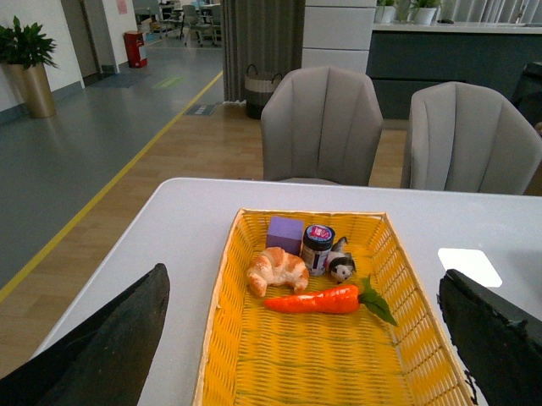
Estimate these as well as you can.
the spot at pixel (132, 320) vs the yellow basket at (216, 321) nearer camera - The spot at pixel (132, 320)
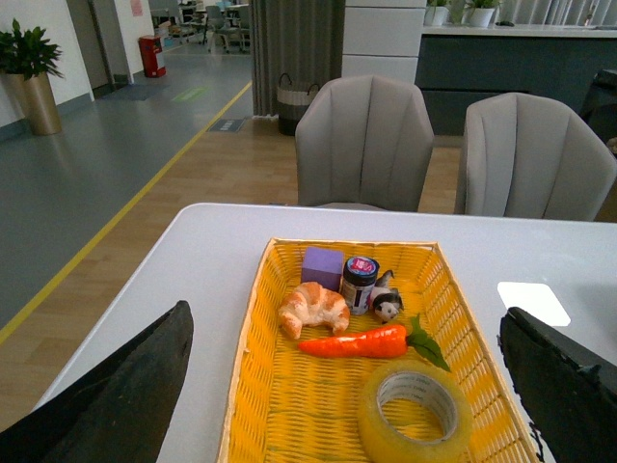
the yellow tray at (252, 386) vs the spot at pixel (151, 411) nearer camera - The spot at pixel (151, 411)
